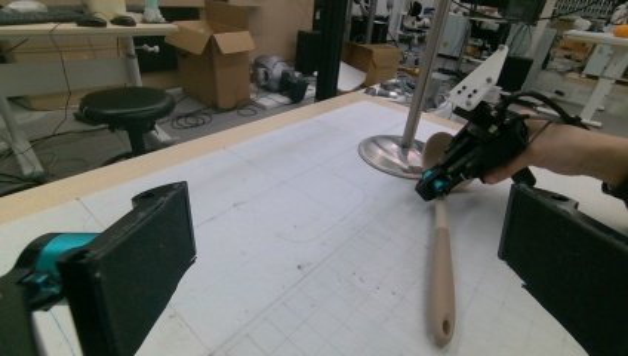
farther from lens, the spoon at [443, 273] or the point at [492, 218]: the point at [492, 218]
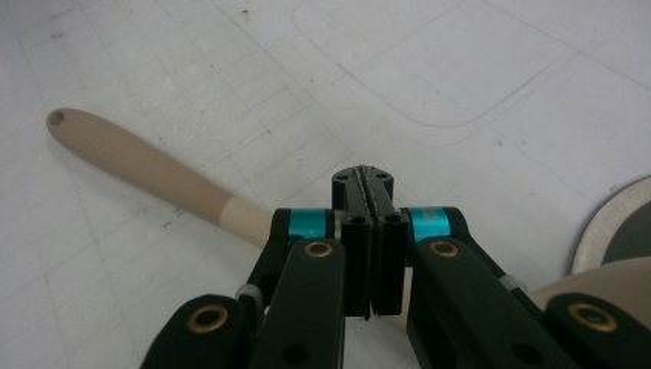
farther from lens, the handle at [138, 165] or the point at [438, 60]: the point at [438, 60]
